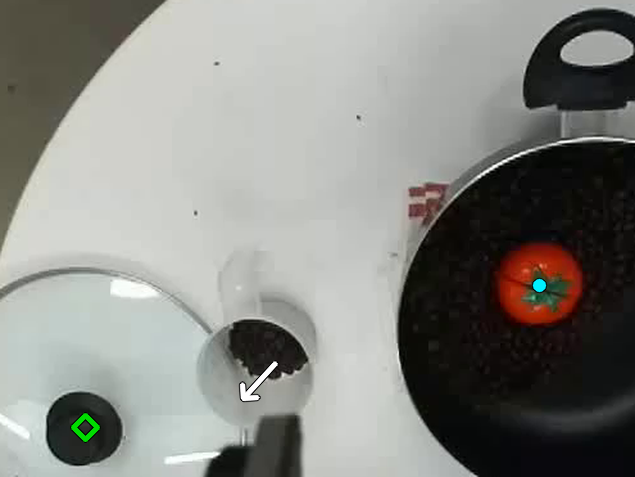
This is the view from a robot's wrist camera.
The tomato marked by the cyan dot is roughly sixty-four millimetres across.
